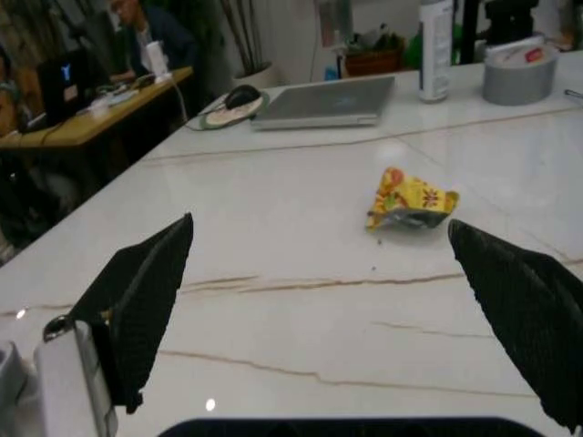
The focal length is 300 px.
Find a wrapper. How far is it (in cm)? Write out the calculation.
Pixel: (410, 200)
Opposite edges: (376, 196), (441, 222)
Span in pixels = sqrt((441 - 376)**2 + (222 - 196)**2) = 70 px
True span ~ 8.8 cm
Depth = focal length * true span / span in pixels = 300 * 8.8 / 70 = 37.7 cm
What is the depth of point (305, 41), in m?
2.511
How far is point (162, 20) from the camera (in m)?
2.131
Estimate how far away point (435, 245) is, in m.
0.342
